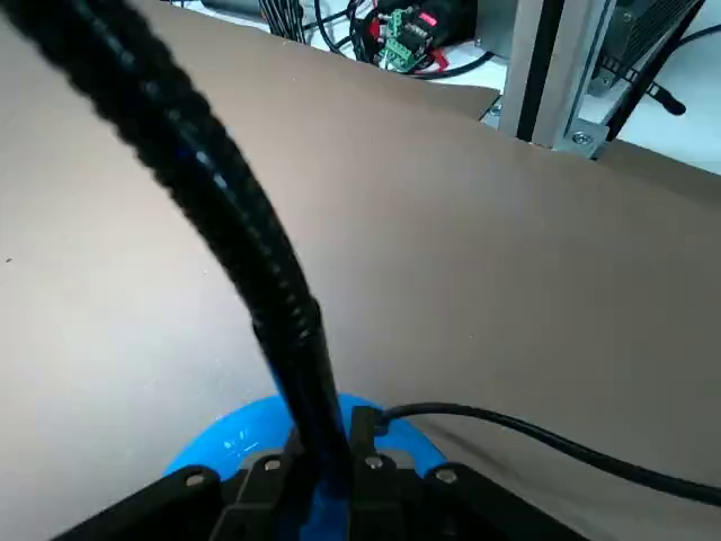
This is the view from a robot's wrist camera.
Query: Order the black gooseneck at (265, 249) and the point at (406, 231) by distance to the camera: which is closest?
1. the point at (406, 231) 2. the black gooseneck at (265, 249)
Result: 2.
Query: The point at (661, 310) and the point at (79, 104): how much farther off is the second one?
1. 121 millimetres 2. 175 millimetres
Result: 2.
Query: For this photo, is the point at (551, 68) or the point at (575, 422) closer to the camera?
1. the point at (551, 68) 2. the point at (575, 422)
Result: 2.
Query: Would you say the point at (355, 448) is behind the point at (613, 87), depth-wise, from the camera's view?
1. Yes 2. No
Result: 2.
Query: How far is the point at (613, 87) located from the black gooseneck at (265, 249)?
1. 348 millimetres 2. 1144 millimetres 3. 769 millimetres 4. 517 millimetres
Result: 1.
